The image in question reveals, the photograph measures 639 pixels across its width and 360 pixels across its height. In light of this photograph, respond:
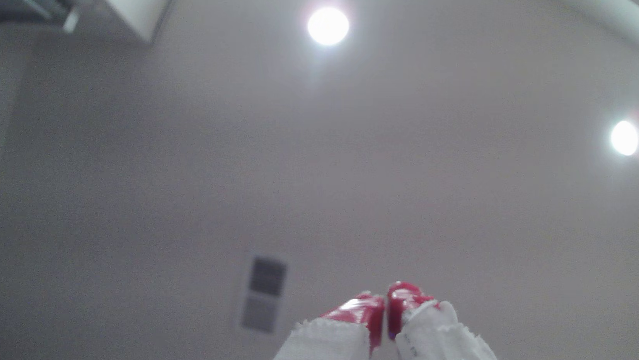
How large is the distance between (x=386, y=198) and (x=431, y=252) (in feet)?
0.850

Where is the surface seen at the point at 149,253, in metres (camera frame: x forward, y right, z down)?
(1.732, -0.669, 0.281)

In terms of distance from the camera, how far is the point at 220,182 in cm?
170.1

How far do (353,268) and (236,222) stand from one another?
0.455 m

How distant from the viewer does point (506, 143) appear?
1652 mm

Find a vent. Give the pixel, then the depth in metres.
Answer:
(265, 293), 1.714 metres

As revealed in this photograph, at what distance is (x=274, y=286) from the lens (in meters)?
1.711

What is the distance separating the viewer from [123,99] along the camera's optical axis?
5.584 ft

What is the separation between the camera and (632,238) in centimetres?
164.1

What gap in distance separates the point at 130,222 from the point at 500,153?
143.0 cm

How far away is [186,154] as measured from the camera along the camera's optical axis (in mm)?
1701

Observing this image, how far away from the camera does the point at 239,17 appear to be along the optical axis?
1.663 m

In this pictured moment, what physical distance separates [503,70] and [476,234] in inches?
24.65

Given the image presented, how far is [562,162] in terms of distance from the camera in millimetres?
1644

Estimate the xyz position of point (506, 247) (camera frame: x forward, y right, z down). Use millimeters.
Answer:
(1669, 702, 251)
